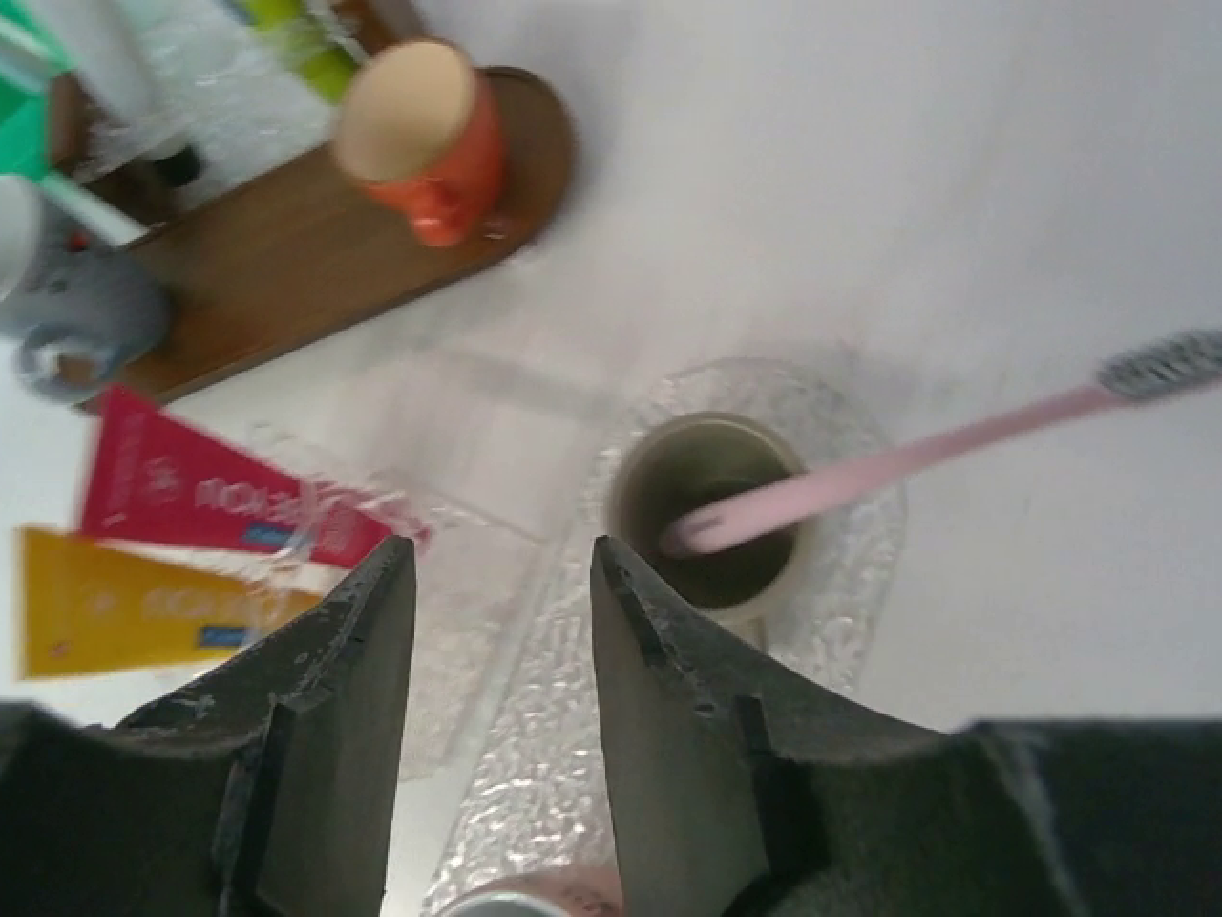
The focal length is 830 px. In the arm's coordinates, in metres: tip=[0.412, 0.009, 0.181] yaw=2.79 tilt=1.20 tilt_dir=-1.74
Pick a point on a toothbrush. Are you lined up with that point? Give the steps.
Toothbrush: at (1205, 358)
Spot straight below the gripper: (706, 617)
Error right in the picture ~ 0.120 m
Error up in the picture ~ 0.032 m
Picture right, in the arm's axes = (cos(yaw), sin(yaw)) = (cos(2.79), sin(2.79)) = (-0.939, 0.344)
Picture up, in the arm's axes = (-sin(yaw), cos(yaw)) = (-0.344, -0.939)
Move = error right * picture right + error up * picture up = 0.120 * (-0.939, 0.344) + 0.032 * (-0.344, -0.939) = (-0.124, 0.011) m
Target = tip + move = (0.412, 0.009) + (-0.124, 0.011) = (0.288, 0.020) m
Distance to move = sqrt((-0.124)**2 + 0.011**2) = 0.124 m
Lined up (within 0.02 m)? 0.124 >= 0.02, so no
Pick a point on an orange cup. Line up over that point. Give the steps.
Orange cup: at (419, 144)
Spot straight below the gripper: (706, 617)
Error right in the picture ~ -0.085 m
Error up in the picture ~ 0.181 m
Picture right, in the arm's axes = (cos(yaw), sin(yaw)) = (cos(2.79), sin(2.79)) = (-0.939, 0.344)
Picture up, in the arm's axes = (-sin(yaw), cos(yaw)) = (-0.344, -0.939)
Move = error right * picture right + error up * picture up = -0.085 * (-0.939, 0.344) + 0.181 * (-0.344, -0.939) = (0.018, -0.199) m
Target = tip + move = (0.412, 0.009) + (0.018, -0.199) = (0.430, -0.190) m
Distance to move = sqrt(0.018**2 + (-0.199)**2) = 0.200 m
Lined up before the move (within 0.02 m)? 0.200 >= 0.02, so no
